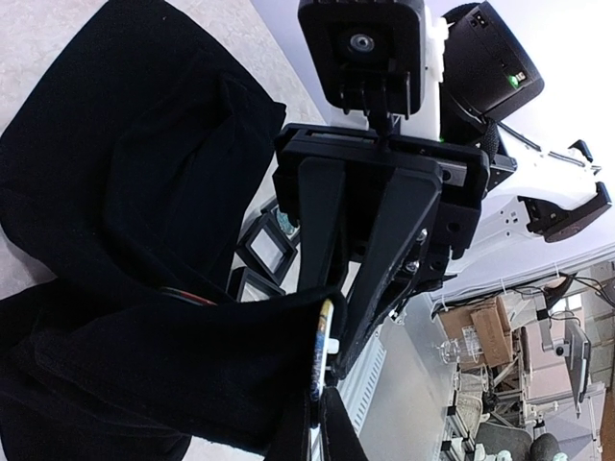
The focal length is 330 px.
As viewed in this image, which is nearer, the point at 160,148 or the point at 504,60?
the point at 504,60

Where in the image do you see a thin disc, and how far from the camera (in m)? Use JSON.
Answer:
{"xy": [322, 360], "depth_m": 0.087}

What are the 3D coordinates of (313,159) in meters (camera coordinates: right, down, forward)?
(0.003, -0.028, 0.138)

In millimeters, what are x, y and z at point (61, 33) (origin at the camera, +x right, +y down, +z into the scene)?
(-269, -213, 256)

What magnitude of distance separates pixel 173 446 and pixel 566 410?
3.81m

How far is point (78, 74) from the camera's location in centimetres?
26.5

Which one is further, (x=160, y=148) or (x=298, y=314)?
(x=160, y=148)

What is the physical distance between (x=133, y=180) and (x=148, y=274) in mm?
92

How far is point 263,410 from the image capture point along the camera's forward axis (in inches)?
3.61

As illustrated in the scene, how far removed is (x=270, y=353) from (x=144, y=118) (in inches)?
12.16

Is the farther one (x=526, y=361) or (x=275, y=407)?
(x=526, y=361)

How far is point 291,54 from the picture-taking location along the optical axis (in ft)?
2.14

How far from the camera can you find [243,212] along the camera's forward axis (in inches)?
15.56

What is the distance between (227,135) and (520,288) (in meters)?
0.80

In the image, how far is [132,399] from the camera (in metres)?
0.09

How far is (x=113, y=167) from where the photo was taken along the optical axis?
0.898ft

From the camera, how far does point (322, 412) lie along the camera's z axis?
8.0 centimetres

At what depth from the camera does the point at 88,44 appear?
27.9 centimetres
